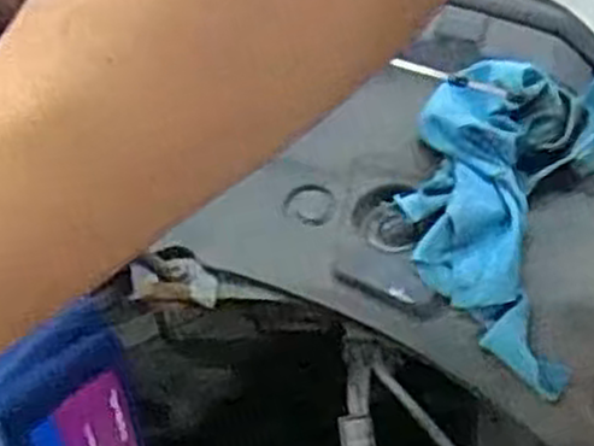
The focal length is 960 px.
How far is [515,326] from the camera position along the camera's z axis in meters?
0.47

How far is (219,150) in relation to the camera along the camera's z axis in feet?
1.03

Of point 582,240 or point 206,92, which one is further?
point 582,240

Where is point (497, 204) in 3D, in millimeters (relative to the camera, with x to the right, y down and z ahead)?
(101, -10, 486)

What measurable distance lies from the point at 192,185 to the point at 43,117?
0.05 m

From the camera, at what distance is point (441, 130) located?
512mm

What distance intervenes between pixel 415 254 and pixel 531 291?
0.06 metres

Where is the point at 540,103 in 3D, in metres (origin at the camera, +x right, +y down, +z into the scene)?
(0.130, -0.066, 0.511)

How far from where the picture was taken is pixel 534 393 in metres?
0.45

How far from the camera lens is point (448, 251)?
0.49 meters

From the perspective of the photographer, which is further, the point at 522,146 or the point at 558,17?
the point at 558,17

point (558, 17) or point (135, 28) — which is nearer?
point (135, 28)

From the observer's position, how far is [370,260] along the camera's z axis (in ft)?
1.66

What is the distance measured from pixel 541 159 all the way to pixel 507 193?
3.5 centimetres

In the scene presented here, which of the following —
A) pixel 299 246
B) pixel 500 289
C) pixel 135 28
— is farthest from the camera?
pixel 299 246

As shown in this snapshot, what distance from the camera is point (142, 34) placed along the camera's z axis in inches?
11.29

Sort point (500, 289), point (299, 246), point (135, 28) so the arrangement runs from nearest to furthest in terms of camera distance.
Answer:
point (135, 28), point (500, 289), point (299, 246)

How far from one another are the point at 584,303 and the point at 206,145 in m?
0.24

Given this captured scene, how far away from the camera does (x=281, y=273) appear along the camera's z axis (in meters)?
0.52

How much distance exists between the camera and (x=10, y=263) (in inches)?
11.67

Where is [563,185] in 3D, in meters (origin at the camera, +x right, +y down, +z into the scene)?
(0.144, -0.022, 0.513)

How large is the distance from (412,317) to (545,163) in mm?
111

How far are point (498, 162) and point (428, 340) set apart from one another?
0.10m
